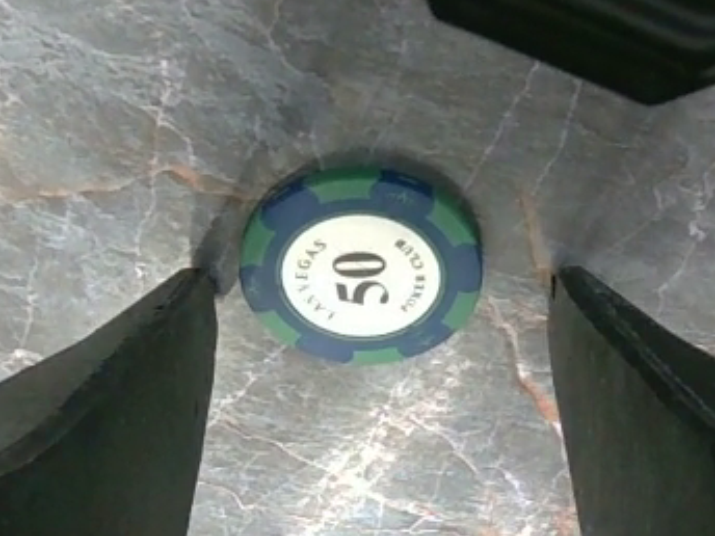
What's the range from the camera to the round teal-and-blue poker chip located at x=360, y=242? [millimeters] It's about 143 mm away.
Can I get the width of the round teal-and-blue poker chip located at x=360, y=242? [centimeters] Roughly 3.9 cm.
